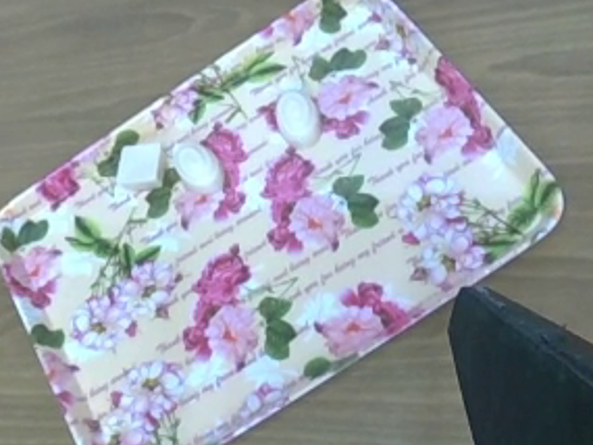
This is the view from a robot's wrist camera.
Because of the pink-flowered tray near (186, 312), which side of the frame is the safe lane, left or right?
(a) right (b) left
Answer: a
Drag the pink-flowered tray near (186, 312) horizontally toward the nearest side edge of the frame. Which of its sides is at the front, right or left?
(a) left (b) right
Answer: a
